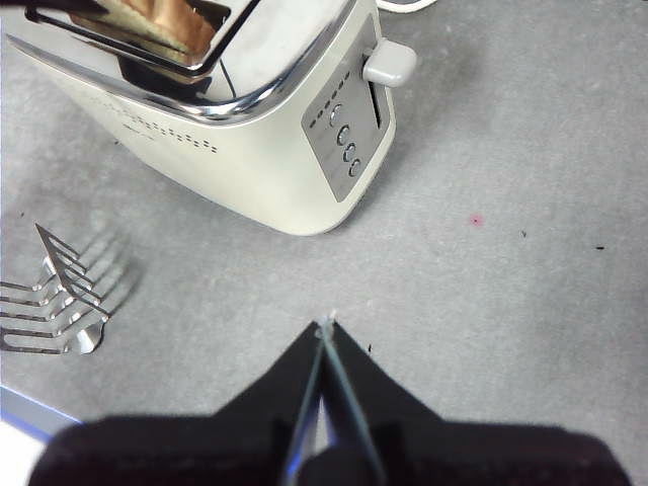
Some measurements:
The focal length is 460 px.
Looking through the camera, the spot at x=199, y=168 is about 327 millimetres away.
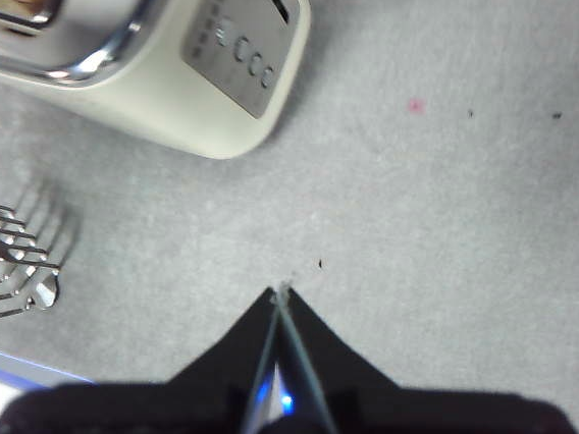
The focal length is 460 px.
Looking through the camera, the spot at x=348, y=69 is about 350 millimetres away.
